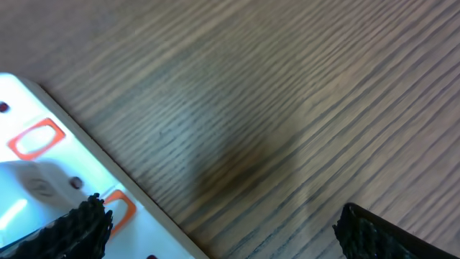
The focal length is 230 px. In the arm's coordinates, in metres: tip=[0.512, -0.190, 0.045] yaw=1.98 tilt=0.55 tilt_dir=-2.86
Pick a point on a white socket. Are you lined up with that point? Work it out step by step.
White socket: pixel (26, 193)
Where the gripper would land: (221, 195)
Error right in the picture ≈ -0.077 m
Error up in the picture ≈ 0.009 m
Picture right, in the arm's axes = (cos(yaw), sin(yaw)) = (cos(1.98), sin(1.98)) = (-0.398, 0.917)
Picture up, in the arm's axes = (-sin(yaw), cos(yaw)) = (-0.917, -0.398)
Move = error right * picture right + error up * picture up = -0.077 * (-0.398, 0.917) + 0.009 * (-0.917, -0.398) = (0.022, -0.074) m
Goal = tip + move = (0.512, -0.190) + (0.022, -0.074) = (0.534, -0.264) m
Distance to move = sqrt(0.022^2 + (-0.074)^2) = 0.077 m
Lined up (within 0.02 m)? 0.077 >= 0.02, so no
